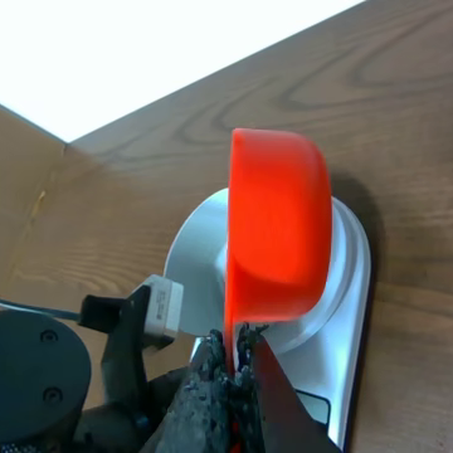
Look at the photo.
What's the orange scoop at (279, 193)'s width, in inches?

1 inch

How much distance separates the camera from the scale at (313, 341), in inches?

11 inches

how long is the orange scoop at (279, 193)
Use inches.

2 inches

Determine the distance from the orange scoop at (279, 193) to the scale at (313, 341). Use inches.

9 inches

